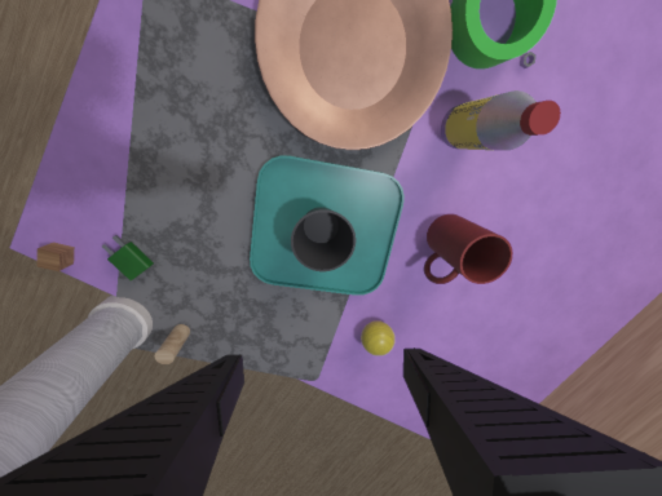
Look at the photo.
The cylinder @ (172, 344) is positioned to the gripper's left.
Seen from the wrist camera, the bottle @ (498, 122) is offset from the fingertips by nineteen centimetres to the right.
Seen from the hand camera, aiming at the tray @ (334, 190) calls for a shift up.
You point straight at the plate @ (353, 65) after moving four centimetres to the right and twenty-two centimetres up.
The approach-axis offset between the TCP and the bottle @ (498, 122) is twenty-two centimetres.
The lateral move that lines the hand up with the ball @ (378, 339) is nine centimetres to the right.
